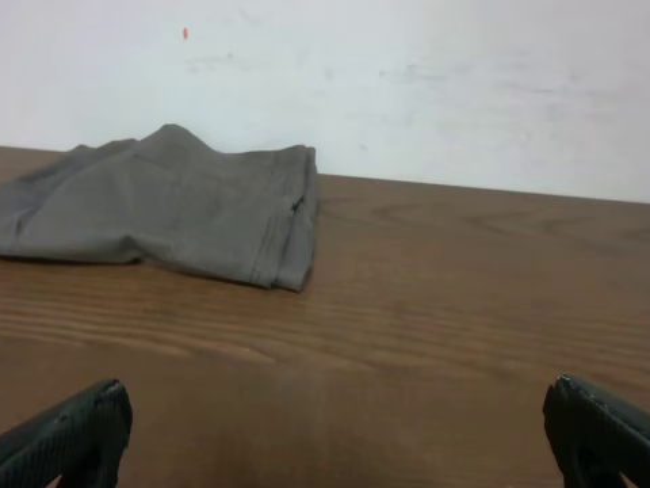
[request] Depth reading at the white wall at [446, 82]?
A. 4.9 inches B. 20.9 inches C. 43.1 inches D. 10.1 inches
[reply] B
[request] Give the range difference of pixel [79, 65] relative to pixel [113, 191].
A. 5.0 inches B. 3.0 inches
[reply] A
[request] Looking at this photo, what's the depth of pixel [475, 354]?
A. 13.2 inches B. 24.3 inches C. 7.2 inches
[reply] A
